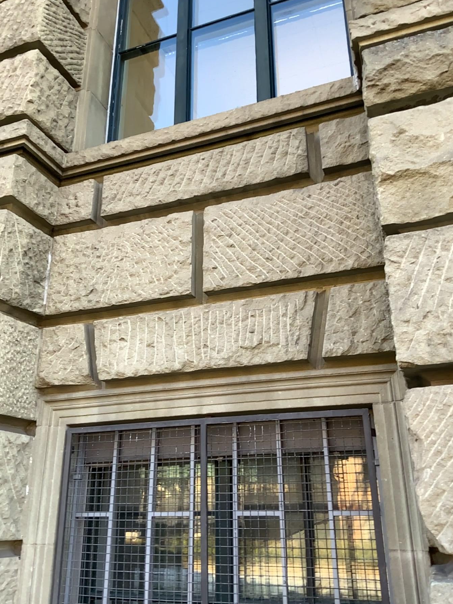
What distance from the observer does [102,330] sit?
8.36ft

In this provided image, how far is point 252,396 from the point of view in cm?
224

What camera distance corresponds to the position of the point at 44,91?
2964 mm

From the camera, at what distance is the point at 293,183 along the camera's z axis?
2491 millimetres

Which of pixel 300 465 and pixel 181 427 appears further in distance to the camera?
pixel 181 427

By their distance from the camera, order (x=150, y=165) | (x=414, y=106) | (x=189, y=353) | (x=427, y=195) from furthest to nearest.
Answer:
(x=150, y=165) > (x=189, y=353) > (x=414, y=106) > (x=427, y=195)

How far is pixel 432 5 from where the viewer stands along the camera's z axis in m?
2.09

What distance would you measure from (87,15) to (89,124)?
724 mm

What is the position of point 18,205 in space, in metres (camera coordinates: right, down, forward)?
(-1.01, -0.47, 2.61)

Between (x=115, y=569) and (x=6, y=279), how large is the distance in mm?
1413

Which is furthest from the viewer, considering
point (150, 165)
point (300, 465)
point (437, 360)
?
point (150, 165)

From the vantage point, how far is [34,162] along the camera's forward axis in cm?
284

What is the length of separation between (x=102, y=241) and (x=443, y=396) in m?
1.81

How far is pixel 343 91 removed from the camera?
2458 millimetres

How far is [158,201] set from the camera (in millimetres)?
2683

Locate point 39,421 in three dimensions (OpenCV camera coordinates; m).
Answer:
(-0.87, 0.56, 2.52)

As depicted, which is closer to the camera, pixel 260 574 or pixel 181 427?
pixel 260 574

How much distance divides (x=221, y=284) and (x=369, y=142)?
86 centimetres

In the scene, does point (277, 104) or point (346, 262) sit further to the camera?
point (277, 104)

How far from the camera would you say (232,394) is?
2267 mm

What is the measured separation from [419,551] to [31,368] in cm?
177

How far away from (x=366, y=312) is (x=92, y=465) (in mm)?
1442

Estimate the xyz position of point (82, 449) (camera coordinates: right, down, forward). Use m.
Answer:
(-0.68, 0.70, 2.56)
